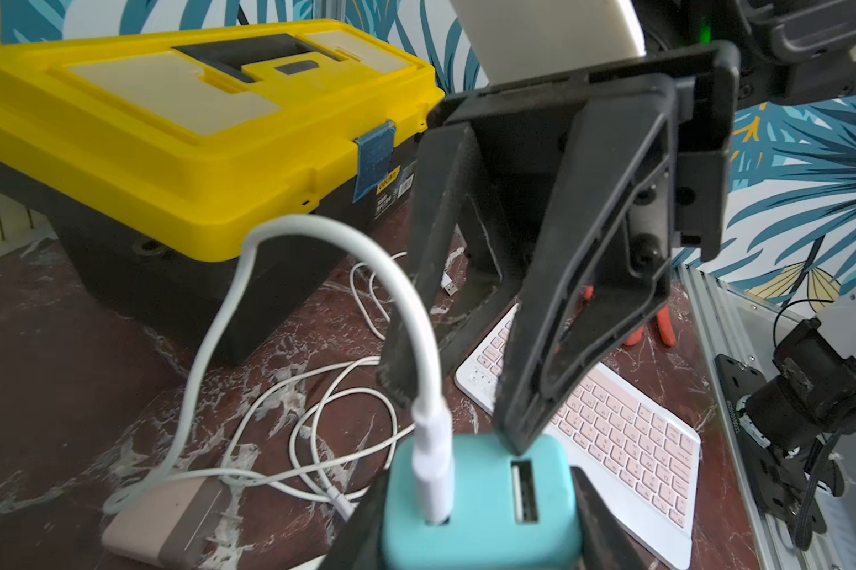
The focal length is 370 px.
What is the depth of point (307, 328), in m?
0.35
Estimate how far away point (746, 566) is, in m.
0.33
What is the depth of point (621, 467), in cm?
35.5
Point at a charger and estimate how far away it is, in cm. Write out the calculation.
Location: (500, 553)
Edges: (384, 519), (577, 519)
Span in pixels = 577 - 384 = 193 px
Physical span ≈ 3.8 cm
Depth = focal length · physical span / span in pixels = 370 · 3.8 / 193 = 7.3 cm
